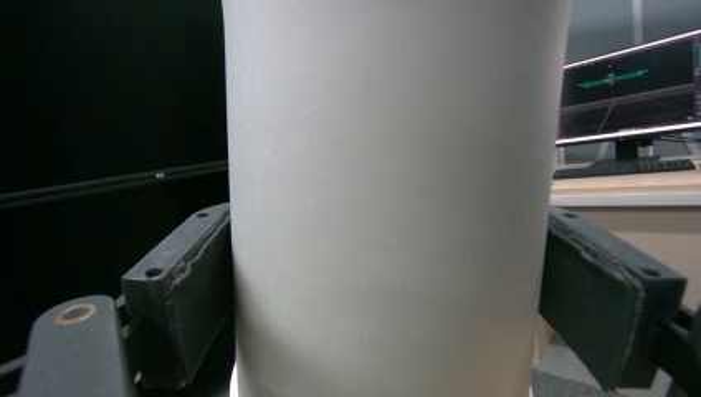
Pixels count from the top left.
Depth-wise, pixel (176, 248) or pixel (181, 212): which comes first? pixel (176, 248)
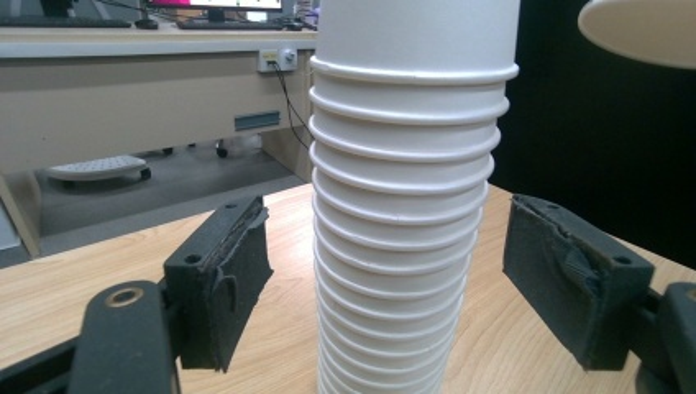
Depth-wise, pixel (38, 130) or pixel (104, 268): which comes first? pixel (104, 268)
